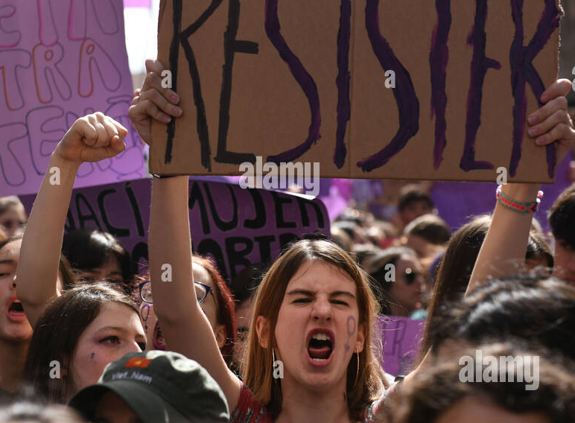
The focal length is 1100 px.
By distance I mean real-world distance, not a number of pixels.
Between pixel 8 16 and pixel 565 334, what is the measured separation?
312 centimetres

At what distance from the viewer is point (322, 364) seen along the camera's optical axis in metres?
2.80

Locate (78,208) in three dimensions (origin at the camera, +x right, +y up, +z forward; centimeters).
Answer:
(-87, 1, 458)

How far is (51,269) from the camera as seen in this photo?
3005mm

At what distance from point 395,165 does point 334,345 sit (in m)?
0.50

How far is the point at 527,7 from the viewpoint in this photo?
9.01 ft

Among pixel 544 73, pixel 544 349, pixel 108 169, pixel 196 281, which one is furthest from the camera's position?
pixel 108 169

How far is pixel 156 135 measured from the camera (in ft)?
8.87

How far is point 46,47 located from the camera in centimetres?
437

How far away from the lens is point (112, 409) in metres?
1.82

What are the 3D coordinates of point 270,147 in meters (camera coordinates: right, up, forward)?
(-0.04, 0.16, 2.77)

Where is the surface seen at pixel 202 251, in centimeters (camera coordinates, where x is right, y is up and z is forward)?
(-35, -16, 445)

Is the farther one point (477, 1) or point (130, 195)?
point (130, 195)

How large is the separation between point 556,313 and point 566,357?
10 cm

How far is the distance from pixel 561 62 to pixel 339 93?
2308 centimetres

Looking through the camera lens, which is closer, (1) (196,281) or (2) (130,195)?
(1) (196,281)

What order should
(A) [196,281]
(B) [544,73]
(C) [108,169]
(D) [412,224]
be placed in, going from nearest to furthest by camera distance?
(B) [544,73]
(A) [196,281]
(C) [108,169]
(D) [412,224]

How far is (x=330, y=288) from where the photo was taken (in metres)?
2.92

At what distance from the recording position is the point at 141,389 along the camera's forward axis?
1805mm

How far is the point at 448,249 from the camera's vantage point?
3213mm

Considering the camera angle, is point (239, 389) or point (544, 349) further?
point (239, 389)

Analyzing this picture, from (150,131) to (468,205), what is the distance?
6.48 m

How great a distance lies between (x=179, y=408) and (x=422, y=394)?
1.38ft
